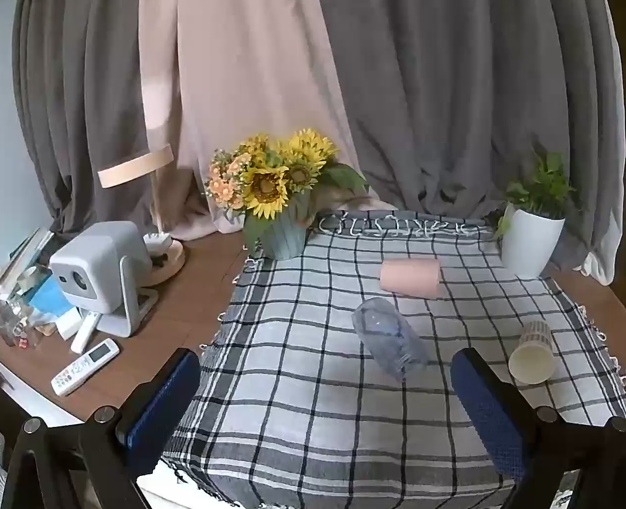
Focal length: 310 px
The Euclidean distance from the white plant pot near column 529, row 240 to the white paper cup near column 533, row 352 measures 276 mm.
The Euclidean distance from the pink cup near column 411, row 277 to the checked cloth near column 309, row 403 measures 276 mm.
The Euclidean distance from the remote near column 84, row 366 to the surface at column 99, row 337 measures 95 mm.
